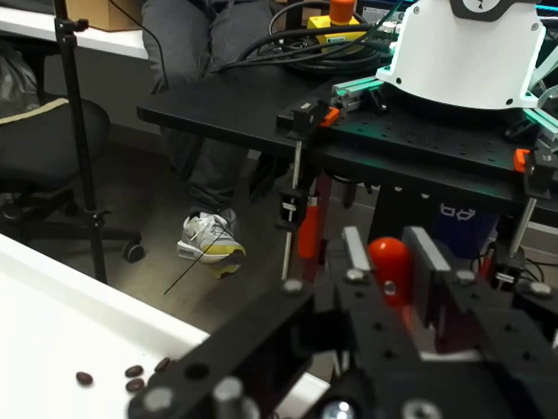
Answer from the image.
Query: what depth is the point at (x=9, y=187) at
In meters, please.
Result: roughly 1.103 m
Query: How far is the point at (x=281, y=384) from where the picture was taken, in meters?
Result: roughly 0.114 m
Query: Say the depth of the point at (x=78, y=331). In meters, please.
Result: roughly 0.306 m
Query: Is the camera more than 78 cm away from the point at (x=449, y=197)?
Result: no
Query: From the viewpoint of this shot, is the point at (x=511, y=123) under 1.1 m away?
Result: yes
